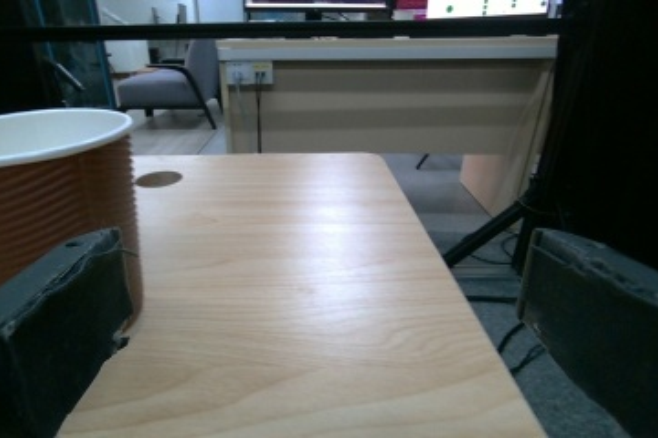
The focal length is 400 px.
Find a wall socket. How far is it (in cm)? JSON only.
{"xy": [244, 70], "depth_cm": 144.5}
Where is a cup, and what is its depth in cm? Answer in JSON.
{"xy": [22, 174], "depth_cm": 14.0}
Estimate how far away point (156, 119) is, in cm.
360.5
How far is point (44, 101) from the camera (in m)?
1.379
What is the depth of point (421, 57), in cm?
136.1
